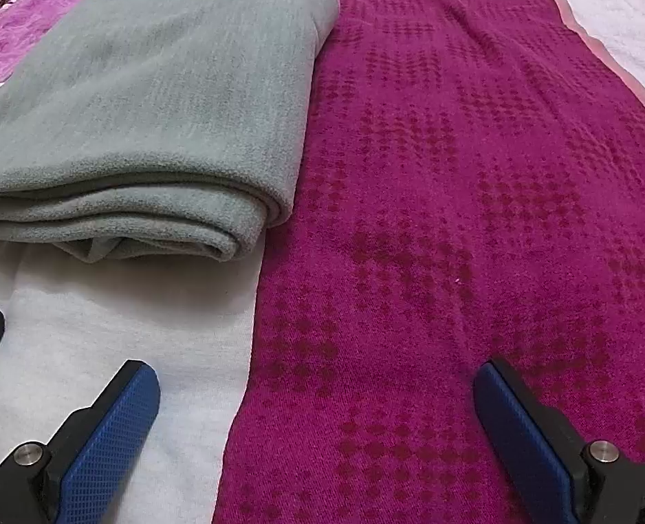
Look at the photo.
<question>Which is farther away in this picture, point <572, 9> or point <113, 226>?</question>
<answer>Point <572, 9></answer>
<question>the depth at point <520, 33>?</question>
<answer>Roughly 21.5 cm</answer>
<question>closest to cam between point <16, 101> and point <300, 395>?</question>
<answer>Point <300, 395></answer>
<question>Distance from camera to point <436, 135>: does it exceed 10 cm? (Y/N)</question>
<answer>Y</answer>
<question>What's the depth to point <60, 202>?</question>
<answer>Roughly 10.9 cm</answer>
